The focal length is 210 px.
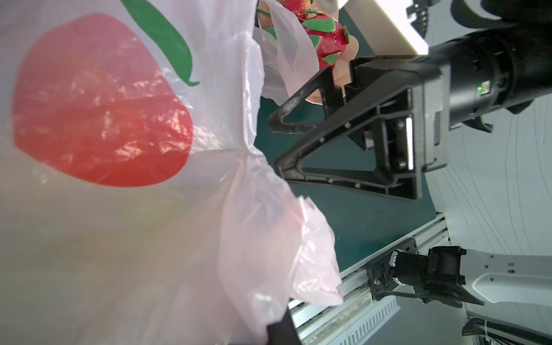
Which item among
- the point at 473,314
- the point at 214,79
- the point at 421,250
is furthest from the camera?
the point at 473,314

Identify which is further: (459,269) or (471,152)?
(471,152)

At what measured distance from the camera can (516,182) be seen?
1.817 feet

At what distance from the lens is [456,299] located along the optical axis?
397 mm

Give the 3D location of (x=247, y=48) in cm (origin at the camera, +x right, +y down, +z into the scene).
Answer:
(-1.0, -4.1, 7.3)

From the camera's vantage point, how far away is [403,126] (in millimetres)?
113

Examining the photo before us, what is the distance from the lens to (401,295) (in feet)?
1.574

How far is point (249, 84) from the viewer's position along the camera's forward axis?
0.247 feet

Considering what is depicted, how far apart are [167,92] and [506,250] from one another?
2.753ft

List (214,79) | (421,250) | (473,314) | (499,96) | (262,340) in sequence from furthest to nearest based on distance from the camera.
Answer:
1. (473,314)
2. (421,250)
3. (499,96)
4. (214,79)
5. (262,340)

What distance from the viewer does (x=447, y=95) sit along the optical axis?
0.113 metres

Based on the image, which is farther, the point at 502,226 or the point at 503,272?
the point at 502,226

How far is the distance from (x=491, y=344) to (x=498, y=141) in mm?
522

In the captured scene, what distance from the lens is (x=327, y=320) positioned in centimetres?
38.9

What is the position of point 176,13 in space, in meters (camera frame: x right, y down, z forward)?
(-0.035, -0.053, 0.072)

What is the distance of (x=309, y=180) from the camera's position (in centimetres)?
12.9

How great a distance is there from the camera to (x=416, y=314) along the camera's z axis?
531 millimetres

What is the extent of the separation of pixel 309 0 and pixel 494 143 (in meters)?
0.561

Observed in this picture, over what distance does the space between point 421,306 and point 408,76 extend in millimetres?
623

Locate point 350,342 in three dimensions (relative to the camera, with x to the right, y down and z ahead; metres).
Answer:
(0.133, 0.286, 0.410)

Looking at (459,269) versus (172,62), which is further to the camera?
(459,269)

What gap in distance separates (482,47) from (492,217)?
65.4 cm

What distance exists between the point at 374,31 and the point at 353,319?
0.452 m
